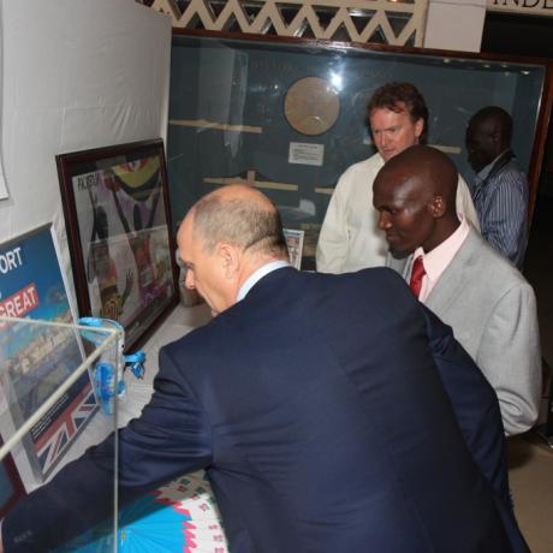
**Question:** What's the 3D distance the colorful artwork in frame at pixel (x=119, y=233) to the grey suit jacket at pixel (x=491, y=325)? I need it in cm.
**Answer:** I get 126.2 cm.

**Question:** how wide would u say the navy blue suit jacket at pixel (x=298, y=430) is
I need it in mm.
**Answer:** Roughly 599 mm.

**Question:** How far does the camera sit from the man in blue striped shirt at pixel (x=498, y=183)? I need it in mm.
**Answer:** Looks like 3845 mm.

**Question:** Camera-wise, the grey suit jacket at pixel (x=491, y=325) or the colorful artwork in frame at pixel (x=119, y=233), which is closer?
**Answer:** The closer one is the grey suit jacket.

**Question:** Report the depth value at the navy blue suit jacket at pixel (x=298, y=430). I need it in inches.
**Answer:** Roughly 75.7 in from the viewpoint.

